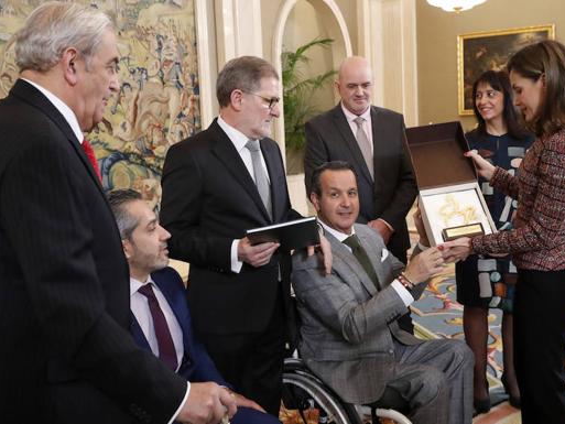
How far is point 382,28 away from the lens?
10185mm

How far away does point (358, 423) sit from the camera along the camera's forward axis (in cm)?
244

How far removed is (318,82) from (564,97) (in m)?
6.84

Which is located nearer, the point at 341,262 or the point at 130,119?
the point at 341,262

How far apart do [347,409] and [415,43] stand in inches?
354

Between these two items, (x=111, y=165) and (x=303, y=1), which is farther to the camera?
(x=303, y=1)

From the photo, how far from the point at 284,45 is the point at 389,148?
6.48 meters

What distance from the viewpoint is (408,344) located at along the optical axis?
285 cm

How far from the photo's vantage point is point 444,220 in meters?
2.79

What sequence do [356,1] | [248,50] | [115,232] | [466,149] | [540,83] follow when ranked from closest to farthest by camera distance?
[115,232] → [540,83] → [466,149] → [248,50] → [356,1]

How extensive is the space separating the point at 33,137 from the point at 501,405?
10.5 ft

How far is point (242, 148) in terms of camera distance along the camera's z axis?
9.03 ft

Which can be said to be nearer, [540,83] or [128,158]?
[540,83]

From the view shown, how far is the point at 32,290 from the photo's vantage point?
4.30 ft

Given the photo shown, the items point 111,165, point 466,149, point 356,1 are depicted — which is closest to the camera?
point 466,149

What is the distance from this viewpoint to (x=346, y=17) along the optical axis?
9107mm

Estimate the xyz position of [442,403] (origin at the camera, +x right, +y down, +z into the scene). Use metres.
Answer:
(0.63, 0.76, 2.56)

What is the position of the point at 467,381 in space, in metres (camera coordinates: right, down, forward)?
(0.78, 0.71, 2.70)

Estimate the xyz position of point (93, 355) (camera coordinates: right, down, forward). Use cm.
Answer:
(-40, 30, 137)

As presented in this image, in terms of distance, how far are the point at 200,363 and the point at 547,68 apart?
1651 millimetres

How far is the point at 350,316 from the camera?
2.56m

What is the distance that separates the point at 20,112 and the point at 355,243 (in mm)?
1733

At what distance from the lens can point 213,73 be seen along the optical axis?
6371mm
